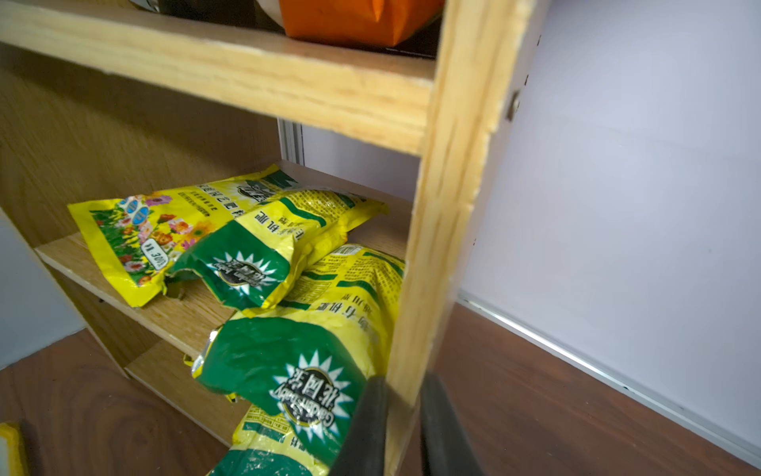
What move in the gripper's own frame would carry the fingertips to the yellow fertilizer bag located at (249, 261) (cm)? Round it. Leave out the unit. Positive means right and up and forward.

[-8, 0, 8]

The yellow-and-green fertilizer bag located at (299, 357) on the left side of the tool?

yes

I need the approach-axis distance from the fingertips to the yellow-and-green fertilizer bag located at (299, 357). Answer in cm. Round it. Leave out the unit.

3

